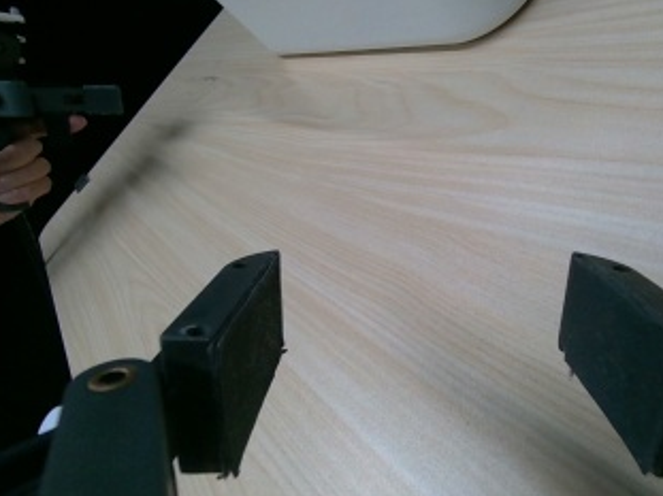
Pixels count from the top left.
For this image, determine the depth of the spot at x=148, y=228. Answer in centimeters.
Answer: It's about 38.4cm away.
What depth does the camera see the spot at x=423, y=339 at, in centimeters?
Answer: 15.6cm from the camera.
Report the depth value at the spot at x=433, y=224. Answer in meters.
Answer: About 0.181m from the camera.
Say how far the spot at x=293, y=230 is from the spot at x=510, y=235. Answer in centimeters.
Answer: Roughly 12.2cm in a straight line.
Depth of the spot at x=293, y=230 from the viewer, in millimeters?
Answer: Roughly 245mm from the viewpoint.
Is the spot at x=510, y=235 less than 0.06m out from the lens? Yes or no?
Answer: No
